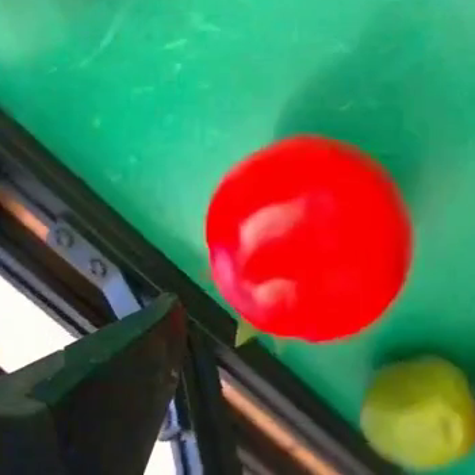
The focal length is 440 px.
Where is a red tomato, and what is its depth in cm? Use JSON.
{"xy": [309, 238], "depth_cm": 12.2}
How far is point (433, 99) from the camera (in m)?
0.153
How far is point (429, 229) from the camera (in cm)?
17.9
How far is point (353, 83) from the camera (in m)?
0.157
